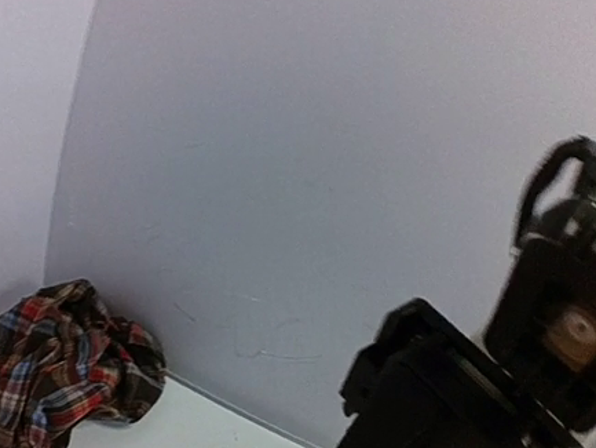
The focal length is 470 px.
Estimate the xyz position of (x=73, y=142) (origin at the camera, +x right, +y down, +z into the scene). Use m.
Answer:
(-0.374, -0.140, 0.717)

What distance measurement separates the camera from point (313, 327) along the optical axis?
675 millimetres

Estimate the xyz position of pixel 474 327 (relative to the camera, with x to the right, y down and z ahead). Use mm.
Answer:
(243, 139, 603)

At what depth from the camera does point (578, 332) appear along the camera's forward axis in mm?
76

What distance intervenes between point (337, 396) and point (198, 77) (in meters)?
0.515

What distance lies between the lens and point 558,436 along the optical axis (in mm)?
113

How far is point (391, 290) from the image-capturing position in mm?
627

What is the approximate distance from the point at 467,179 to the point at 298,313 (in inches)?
12.02

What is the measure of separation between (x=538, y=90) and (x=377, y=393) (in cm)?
51.7

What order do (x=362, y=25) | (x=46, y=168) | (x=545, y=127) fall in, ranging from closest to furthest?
(x=545, y=127) < (x=362, y=25) < (x=46, y=168)

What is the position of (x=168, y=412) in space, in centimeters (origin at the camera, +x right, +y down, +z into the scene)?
(-19.8, 28.6, 65.6)

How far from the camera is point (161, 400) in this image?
674 mm

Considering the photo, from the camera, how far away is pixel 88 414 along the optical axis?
0.541m

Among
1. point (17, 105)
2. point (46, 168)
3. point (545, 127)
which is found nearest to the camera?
point (545, 127)

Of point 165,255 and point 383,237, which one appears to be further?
point 165,255

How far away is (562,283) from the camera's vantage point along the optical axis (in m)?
0.075

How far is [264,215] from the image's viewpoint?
0.655 metres

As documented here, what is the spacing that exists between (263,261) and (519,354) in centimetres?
59.0

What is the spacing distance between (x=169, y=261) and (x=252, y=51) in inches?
13.43

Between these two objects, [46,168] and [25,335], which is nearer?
[25,335]

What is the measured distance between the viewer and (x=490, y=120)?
0.535 m

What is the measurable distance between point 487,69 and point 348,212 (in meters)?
0.259

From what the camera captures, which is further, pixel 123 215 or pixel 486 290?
pixel 123 215
